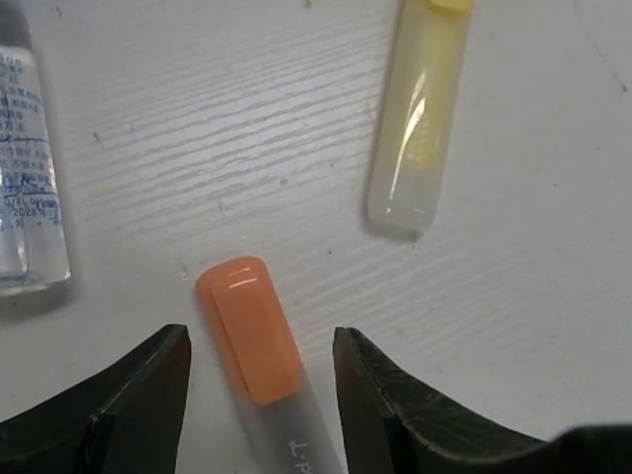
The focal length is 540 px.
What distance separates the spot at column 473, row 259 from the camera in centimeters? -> 19.7
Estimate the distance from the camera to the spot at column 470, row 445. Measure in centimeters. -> 6.7
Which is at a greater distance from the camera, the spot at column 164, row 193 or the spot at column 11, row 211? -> spot at column 164, row 193
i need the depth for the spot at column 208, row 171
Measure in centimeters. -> 18.3
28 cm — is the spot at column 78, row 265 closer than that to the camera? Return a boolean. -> true
